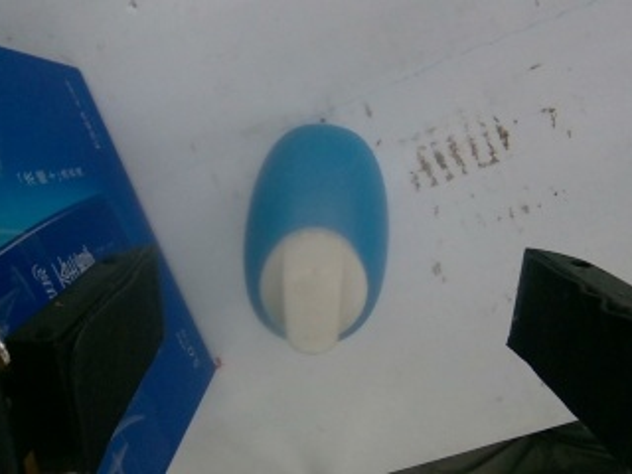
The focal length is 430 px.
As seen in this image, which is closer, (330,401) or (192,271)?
(192,271)

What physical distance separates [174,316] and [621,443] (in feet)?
0.915

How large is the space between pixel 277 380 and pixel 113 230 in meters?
0.176

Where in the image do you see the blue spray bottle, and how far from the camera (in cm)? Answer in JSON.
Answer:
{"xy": [316, 237], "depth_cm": 13.0}

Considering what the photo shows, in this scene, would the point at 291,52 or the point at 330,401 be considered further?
the point at 330,401

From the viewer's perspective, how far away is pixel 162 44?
0.287 m

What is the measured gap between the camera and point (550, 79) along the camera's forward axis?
0.294m

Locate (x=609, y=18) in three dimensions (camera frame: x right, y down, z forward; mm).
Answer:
(189, -141, 286)

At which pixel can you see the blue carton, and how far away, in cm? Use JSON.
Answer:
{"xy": [42, 198], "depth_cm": 20.7}

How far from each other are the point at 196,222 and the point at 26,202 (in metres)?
0.131

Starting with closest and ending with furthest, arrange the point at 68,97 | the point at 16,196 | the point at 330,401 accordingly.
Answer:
the point at 16,196 → the point at 68,97 → the point at 330,401

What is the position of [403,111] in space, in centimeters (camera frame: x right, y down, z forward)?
(6.0, -8.6, 29.8)

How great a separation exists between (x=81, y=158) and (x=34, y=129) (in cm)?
3.8

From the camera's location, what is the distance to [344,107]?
0.298 metres

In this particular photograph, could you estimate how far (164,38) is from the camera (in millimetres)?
286

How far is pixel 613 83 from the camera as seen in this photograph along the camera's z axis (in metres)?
0.295

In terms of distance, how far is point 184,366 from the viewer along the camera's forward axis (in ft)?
0.961

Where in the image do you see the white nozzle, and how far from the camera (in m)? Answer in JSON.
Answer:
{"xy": [313, 297], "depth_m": 0.121}

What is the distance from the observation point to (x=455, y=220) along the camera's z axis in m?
0.316

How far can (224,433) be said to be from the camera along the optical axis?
1.174 ft
